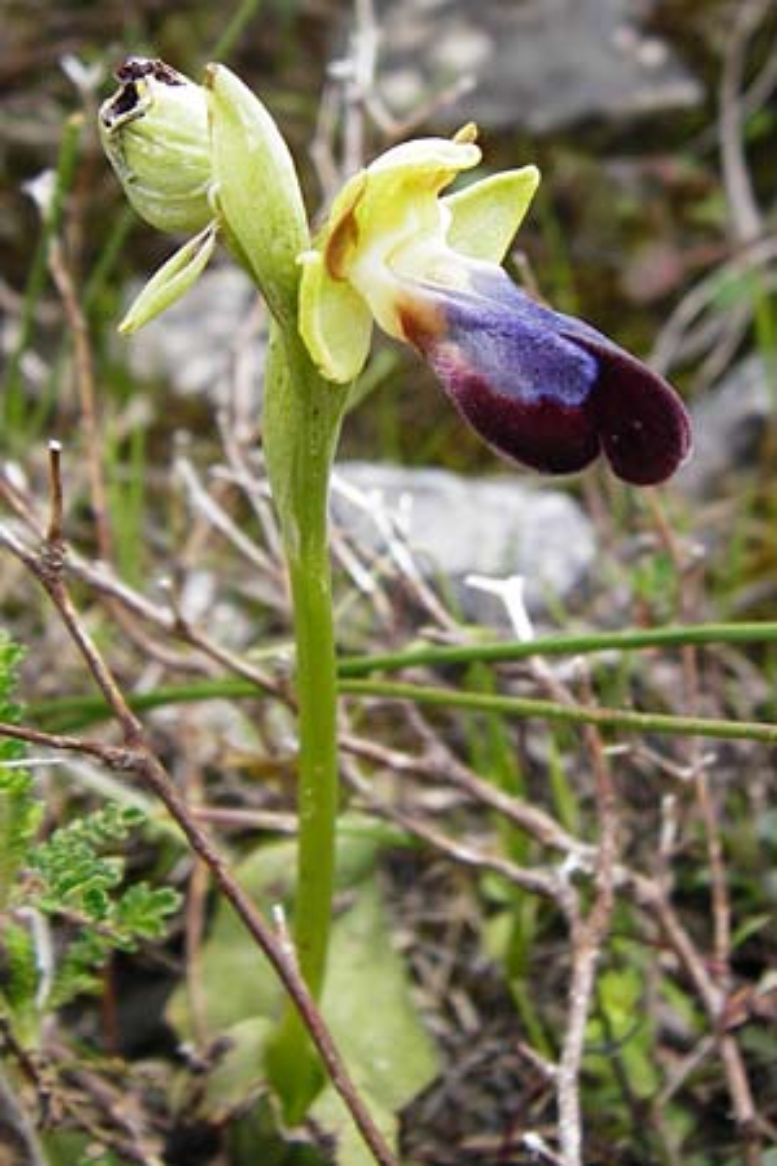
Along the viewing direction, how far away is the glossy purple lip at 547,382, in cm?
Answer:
The z-distance from the camera to the glossy purple lip at 547,382 is 19.8cm.
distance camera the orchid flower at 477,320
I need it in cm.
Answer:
Relative to the camera, the orchid flower at 477,320 sits at a depth of 20.0cm.
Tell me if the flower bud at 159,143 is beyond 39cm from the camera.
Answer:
No.
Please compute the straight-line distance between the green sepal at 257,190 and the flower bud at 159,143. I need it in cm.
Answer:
The estimated distance from the flower bud at 159,143 to the green sepal at 257,190 is 0.8cm.
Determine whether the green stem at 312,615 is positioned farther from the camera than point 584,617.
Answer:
No.
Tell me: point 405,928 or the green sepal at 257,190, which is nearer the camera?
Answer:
Of point 405,928 and the green sepal at 257,190, the shallower in depth is the green sepal at 257,190.
